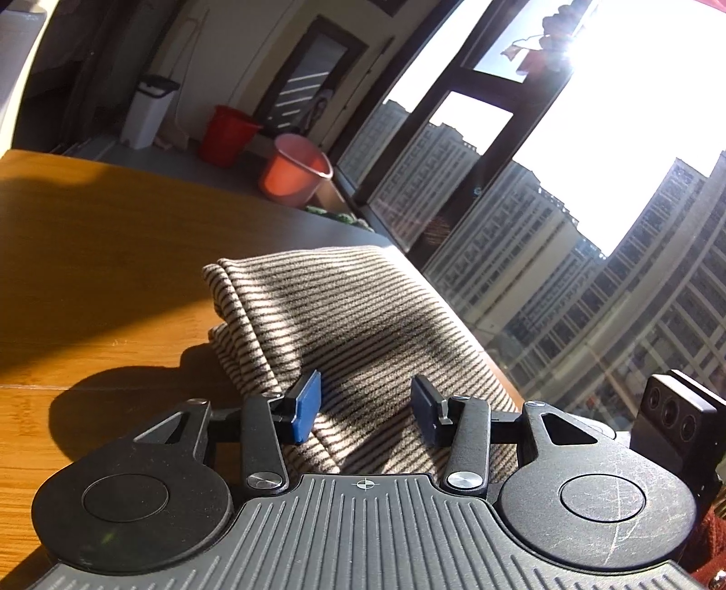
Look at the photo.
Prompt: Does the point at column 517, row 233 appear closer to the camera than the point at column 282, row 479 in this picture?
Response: No.

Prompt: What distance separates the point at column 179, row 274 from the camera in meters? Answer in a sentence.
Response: In this image, the depth of the point at column 179, row 274 is roughly 0.21 m.

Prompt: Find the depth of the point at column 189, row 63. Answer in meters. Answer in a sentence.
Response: The image puts the point at column 189, row 63 at a depth of 1.45 m.

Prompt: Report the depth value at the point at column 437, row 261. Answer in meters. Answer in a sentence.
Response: The camera sees the point at column 437, row 261 at a depth of 1.43 m.

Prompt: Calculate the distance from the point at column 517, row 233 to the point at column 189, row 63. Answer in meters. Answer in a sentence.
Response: As the crow flies, the point at column 517, row 233 to the point at column 189, row 63 is 2.02 m.

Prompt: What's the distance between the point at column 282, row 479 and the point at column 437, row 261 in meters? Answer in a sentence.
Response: The Euclidean distance from the point at column 282, row 479 to the point at column 437, row 261 measures 1.42 m.

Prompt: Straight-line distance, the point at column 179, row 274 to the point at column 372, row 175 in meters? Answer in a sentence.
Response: The vector from the point at column 179, row 274 to the point at column 372, row 175 has a length of 1.81 m.

